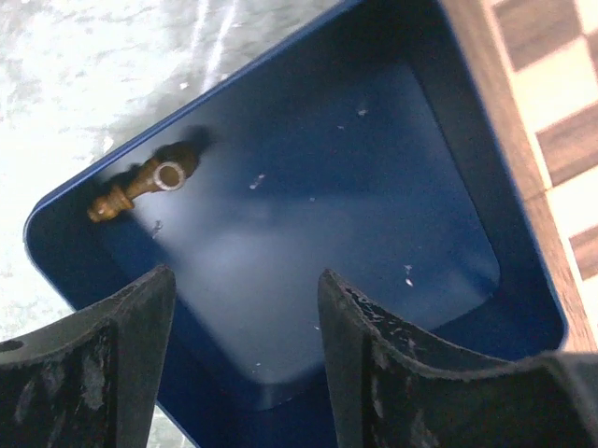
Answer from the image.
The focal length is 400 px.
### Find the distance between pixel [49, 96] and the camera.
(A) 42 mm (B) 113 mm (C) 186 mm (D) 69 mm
(C)

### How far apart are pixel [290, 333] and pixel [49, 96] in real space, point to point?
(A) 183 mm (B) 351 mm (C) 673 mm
(A)

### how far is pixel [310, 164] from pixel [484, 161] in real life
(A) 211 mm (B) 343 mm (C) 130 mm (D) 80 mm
(D)

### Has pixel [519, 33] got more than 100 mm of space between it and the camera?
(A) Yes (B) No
(A)

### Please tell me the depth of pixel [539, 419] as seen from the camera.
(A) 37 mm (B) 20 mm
(A)

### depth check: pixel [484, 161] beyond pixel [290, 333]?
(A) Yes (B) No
(B)

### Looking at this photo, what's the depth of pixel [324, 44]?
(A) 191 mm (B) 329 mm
(A)

